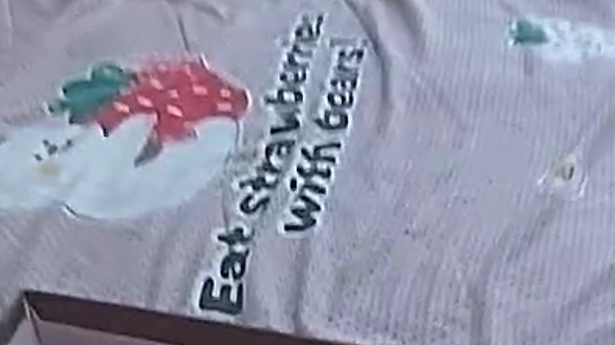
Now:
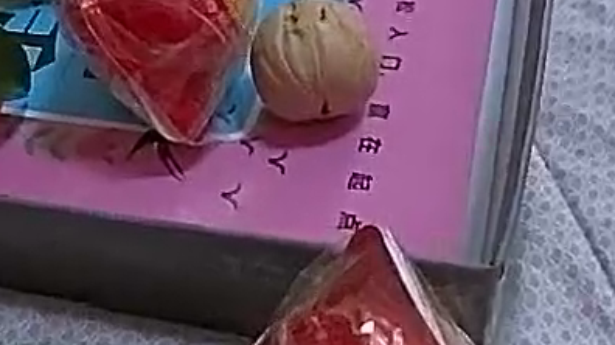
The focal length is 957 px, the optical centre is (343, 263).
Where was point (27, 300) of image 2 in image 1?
out of view
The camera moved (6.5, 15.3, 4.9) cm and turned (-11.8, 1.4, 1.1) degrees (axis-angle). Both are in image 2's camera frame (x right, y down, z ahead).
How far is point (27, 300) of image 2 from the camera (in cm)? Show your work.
In image 1: out of view, so can't triangulate
Estimated depth ≈ 20.9 cm
